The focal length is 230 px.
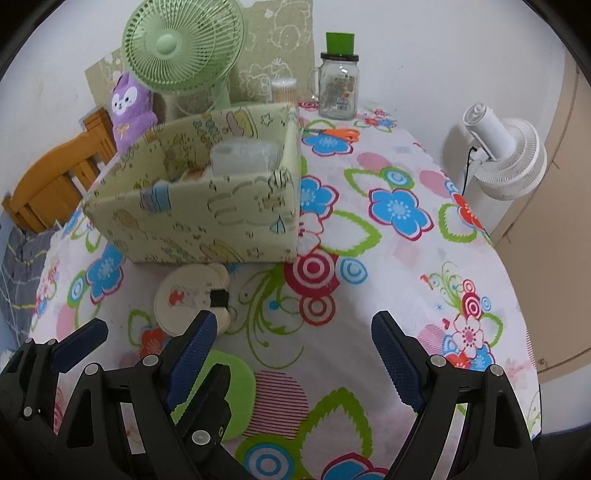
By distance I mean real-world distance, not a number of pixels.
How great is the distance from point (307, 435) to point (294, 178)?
0.601 ft

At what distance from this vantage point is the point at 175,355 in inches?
2.90

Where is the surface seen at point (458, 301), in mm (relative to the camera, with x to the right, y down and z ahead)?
(158, 47, 175)

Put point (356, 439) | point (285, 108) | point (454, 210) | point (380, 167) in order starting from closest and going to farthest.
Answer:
point (356, 439) < point (285, 108) < point (454, 210) < point (380, 167)

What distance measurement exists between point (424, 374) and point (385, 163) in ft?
1.015

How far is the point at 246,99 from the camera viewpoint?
0.461 meters

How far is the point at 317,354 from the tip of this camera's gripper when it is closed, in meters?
0.057

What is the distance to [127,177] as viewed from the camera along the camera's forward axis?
0.642ft

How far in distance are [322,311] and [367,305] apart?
0.127 feet

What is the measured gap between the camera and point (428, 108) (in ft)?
1.577

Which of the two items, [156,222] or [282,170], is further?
[156,222]

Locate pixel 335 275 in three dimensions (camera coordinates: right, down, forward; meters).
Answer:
(0.037, 0.020, 0.201)

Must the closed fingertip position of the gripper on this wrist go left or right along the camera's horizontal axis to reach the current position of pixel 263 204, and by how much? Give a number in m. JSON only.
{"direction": "left", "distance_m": 0.021}

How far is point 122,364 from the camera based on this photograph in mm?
156

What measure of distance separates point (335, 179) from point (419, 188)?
0.118 metres

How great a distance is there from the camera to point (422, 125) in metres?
0.530

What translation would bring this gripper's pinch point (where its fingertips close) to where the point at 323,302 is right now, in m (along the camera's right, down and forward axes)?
(0.024, 0.006, 0.058)

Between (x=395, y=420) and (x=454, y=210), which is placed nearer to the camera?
(x=395, y=420)

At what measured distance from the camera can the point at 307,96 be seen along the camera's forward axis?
463 millimetres

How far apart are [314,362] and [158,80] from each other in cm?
43.8

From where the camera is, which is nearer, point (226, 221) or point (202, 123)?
point (226, 221)

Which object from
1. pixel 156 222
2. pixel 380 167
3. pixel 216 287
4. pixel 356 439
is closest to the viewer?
pixel 356 439

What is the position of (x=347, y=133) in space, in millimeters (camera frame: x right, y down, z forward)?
(95, -213, 357)

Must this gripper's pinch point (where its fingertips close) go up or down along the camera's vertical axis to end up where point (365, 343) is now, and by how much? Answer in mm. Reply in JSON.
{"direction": "down", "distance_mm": 35}

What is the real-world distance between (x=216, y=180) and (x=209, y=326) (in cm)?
8.7

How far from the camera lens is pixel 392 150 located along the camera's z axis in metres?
0.324

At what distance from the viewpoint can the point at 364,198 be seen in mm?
256
